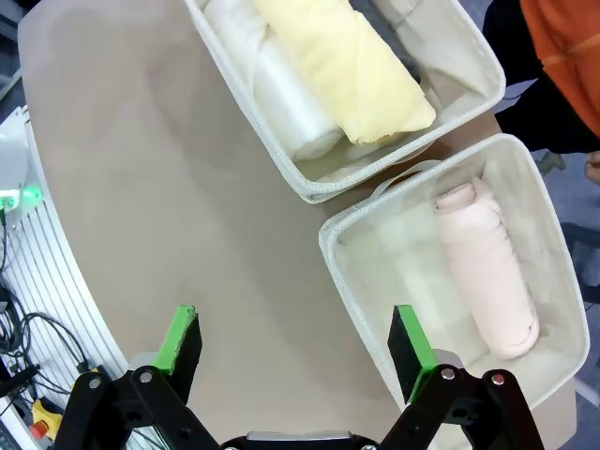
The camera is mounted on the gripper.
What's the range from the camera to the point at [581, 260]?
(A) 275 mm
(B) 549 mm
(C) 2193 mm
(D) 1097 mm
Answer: (D) 1097 mm
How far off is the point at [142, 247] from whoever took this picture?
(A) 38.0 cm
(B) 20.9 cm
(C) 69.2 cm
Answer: (A) 38.0 cm
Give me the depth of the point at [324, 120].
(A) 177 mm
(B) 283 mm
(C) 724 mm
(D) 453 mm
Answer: (B) 283 mm
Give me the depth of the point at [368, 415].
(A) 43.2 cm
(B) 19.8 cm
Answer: (A) 43.2 cm
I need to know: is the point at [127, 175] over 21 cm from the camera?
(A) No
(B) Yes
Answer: (B) Yes
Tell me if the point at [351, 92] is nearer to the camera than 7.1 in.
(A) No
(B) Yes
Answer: (A) No
